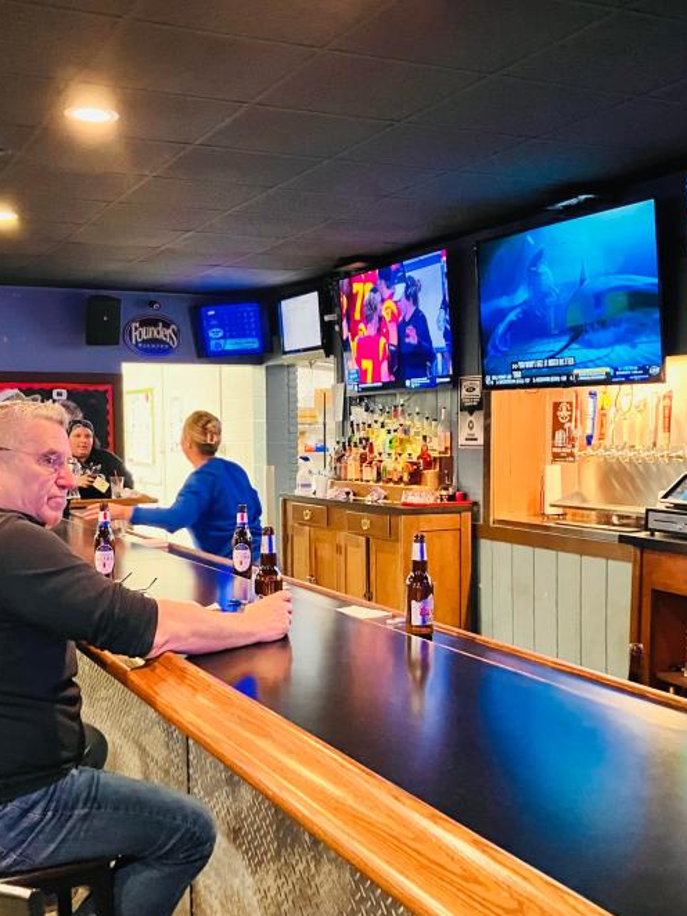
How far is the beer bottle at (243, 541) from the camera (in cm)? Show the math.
Edges: (242, 504), (242, 576)
True size ≈ 26.5 cm
Size in the image = 576 − 504 = 72 px
Focal length ≈ 1040 px
Distance from the camera = focal length × true size ÷ size in the image = 1040 × 26.5 ÷ 72 = 382.8 cm
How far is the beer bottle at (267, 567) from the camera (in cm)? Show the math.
Edges: (268, 526), (268, 596)
True size ≈ 21.2 cm
Size in the image = 596 − 526 = 70 px
Distance from the camera = focal length × true size ÷ size in the image = 1040 × 21.2 ÷ 70 = 315.0 cm
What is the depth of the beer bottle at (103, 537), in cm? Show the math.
Edges: (105, 506), (104, 576)
True size ≈ 25.8 cm
Size in the image = √((105 − 104)² + (576 − 506)²) = 70 px
Distance from the camera = focal length × true size ÷ size in the image = 1040 × 25.8 ÷ 70 = 383.3 cm
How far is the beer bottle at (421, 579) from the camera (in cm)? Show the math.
Edges: (420, 532), (419, 636)
True size ≈ 27.5 cm
Size in the image = √((420 − 419)² + (636 − 532)²) = 104 px
Distance from the camera = focal length × true size ÷ size in the image = 1040 × 27.5 ÷ 104 = 275.0 cm
